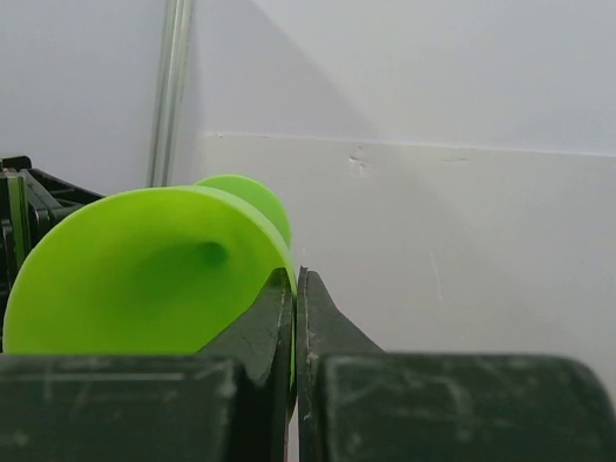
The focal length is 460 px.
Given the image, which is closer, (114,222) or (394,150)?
(114,222)

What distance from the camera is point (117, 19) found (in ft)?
2.283

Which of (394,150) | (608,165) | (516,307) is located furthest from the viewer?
(394,150)

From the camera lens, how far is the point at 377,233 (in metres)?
0.557

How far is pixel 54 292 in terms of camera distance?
0.416 ft

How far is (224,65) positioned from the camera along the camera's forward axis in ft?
2.343

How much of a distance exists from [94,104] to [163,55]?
15.0cm

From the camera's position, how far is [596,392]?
0.111 feet

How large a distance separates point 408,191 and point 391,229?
4.8cm

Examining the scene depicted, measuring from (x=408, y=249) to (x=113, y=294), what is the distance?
42.9cm

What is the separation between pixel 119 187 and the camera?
729mm

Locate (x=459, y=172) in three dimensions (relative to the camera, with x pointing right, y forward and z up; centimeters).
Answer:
(16.5, 50.3, 6.3)

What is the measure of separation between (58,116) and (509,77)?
1.938ft

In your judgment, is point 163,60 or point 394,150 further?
point 163,60

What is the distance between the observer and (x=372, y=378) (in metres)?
0.034

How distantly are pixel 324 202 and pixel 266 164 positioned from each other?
11.3 centimetres

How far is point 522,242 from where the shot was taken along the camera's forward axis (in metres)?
0.464

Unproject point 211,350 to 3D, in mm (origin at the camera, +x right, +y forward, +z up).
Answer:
(-17, 82, -21)

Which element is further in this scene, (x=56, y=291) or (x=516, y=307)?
(x=516, y=307)

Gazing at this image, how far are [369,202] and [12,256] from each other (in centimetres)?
43.3

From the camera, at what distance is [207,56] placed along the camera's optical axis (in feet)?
2.421

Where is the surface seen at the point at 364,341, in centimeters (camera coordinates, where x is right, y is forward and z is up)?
(1.1, 8.8, -2.1)

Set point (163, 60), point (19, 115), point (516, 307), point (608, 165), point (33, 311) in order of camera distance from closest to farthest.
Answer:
point (33, 311) < point (608, 165) < point (516, 307) < point (19, 115) < point (163, 60)
